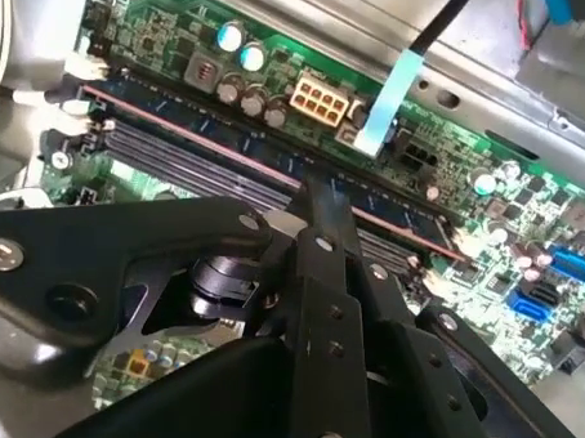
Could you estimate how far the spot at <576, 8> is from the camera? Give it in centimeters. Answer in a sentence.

Its depth is about 12.6 cm.

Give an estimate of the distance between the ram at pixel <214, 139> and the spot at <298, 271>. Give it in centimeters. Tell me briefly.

Somewhere around 7.6 cm.

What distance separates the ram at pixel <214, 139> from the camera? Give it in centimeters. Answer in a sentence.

That's 16.5 cm.

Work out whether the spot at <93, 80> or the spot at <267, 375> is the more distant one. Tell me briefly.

Looks like the spot at <93, 80>.

